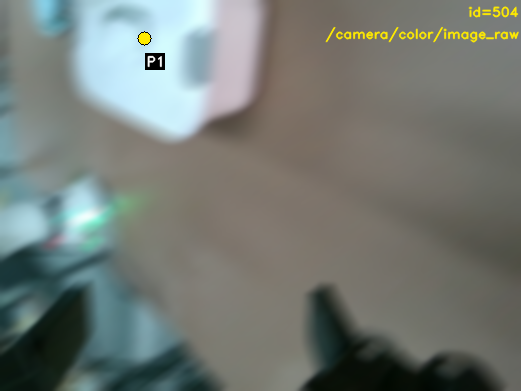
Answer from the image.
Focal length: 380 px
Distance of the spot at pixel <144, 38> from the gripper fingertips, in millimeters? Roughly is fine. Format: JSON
{"answer_mm": 444}
